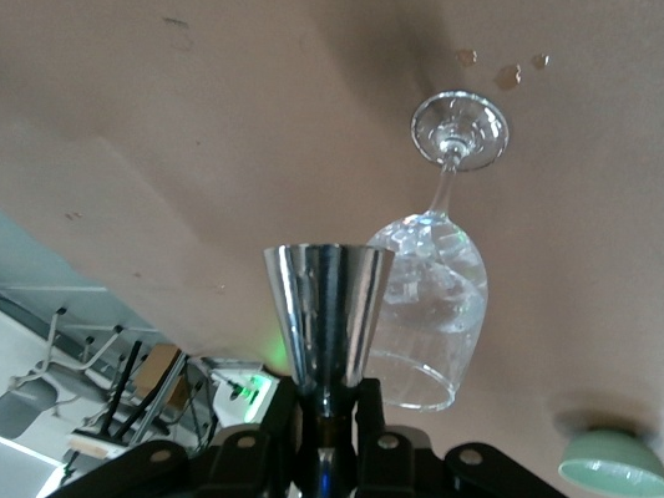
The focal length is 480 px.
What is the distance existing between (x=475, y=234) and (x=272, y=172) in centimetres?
19.2

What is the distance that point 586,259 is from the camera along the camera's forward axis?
15.77 inches

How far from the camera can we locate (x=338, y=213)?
464mm

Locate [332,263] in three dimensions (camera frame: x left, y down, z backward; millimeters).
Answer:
(0, 4, -133)

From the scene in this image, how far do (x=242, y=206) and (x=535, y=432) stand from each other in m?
0.563

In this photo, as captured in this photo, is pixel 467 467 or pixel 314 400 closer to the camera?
pixel 467 467

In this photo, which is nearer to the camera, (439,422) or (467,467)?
(467,467)

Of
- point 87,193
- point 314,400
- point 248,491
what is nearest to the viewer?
point 248,491

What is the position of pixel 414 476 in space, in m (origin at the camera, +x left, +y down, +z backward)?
(-0.018, 0.049, -0.104)

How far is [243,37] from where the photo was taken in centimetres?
34.3

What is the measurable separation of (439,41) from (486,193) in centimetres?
13.3

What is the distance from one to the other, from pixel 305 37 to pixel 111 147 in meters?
0.271

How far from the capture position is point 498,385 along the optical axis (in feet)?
2.099

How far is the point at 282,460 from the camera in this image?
0.128m

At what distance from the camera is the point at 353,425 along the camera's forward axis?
142 millimetres

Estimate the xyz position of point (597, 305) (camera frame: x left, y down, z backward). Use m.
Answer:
(-0.252, 0.054, -0.443)

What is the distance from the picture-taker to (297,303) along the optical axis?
0.449 feet

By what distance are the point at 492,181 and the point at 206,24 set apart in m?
0.240

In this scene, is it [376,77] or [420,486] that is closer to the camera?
[420,486]

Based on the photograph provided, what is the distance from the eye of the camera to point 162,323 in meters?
0.868

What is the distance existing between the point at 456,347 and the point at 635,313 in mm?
274

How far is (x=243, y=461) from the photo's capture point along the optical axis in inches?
4.38

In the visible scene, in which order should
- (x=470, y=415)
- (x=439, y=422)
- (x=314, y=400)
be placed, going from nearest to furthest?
(x=314, y=400) → (x=470, y=415) → (x=439, y=422)
